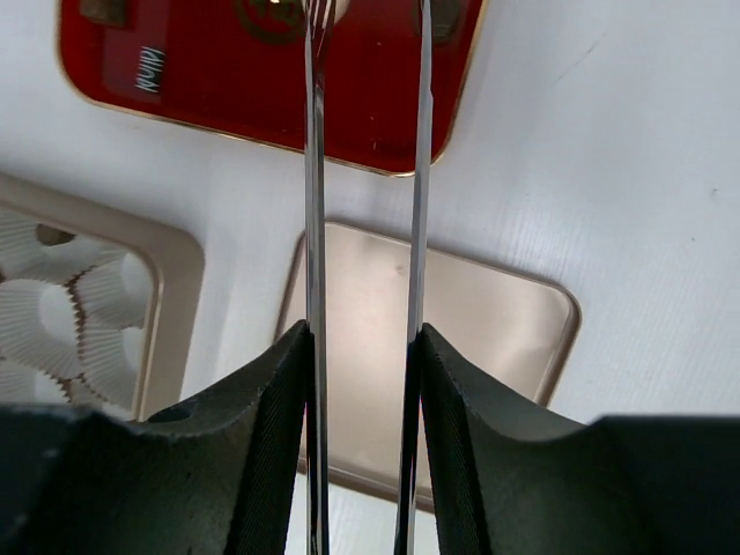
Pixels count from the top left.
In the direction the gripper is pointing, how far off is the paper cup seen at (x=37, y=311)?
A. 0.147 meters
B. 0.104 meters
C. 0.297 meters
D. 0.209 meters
B
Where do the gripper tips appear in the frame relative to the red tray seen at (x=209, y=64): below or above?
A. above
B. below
B
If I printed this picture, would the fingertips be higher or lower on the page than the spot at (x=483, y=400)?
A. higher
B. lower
A
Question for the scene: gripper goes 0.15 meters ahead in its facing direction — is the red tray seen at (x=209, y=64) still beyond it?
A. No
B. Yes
B
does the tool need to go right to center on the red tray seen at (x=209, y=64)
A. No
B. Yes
A
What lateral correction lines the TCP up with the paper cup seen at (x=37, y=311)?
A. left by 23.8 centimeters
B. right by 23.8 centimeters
A
